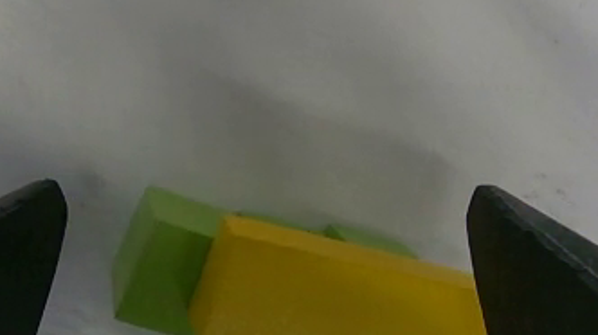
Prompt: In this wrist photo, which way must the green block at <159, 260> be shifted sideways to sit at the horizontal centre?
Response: Right.

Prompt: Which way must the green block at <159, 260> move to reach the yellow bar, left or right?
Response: Right.

